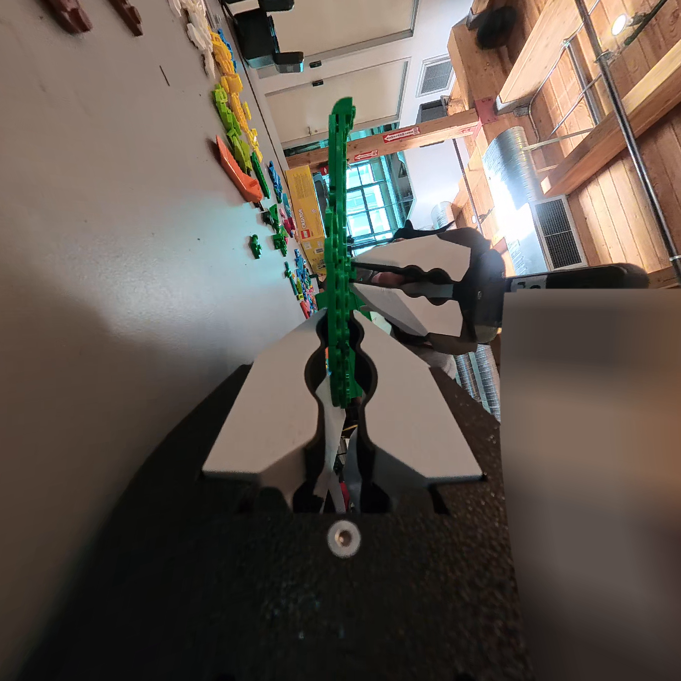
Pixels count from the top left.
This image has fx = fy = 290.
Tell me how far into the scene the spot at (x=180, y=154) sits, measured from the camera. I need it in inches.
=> 5.6 inches
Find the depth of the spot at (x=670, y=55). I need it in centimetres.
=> 175.1 centimetres
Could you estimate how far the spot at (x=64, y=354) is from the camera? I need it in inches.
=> 2.4 inches
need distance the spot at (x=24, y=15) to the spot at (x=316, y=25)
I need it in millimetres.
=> 4822 millimetres
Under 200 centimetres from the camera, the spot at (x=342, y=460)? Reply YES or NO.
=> YES
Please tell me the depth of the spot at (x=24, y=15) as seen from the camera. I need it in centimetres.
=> 7.1 centimetres
